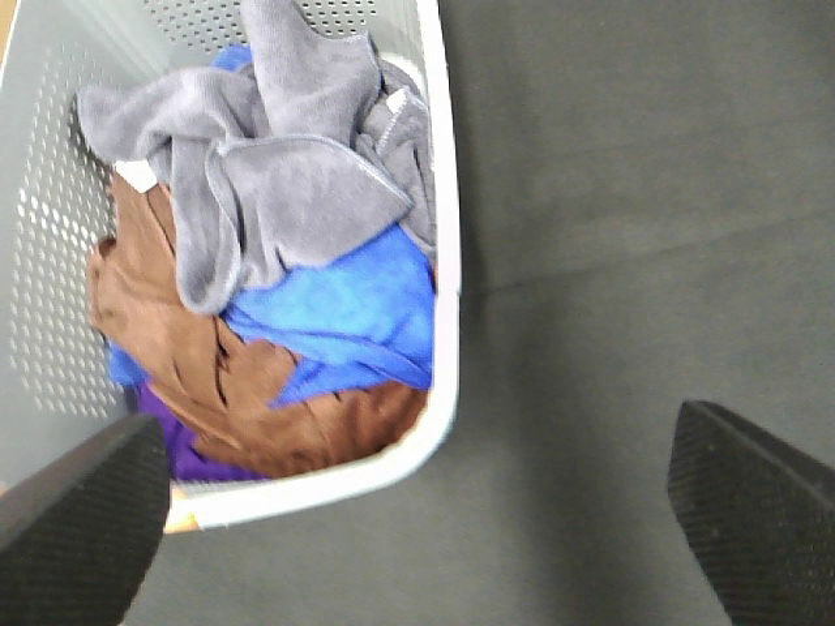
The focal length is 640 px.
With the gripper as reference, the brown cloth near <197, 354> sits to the left.
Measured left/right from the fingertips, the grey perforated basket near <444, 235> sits two centimetres right.
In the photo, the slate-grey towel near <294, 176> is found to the left of the gripper.
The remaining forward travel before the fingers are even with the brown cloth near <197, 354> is twenty-nine centimetres.
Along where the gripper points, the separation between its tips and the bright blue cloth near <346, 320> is twenty-eight centimetres.
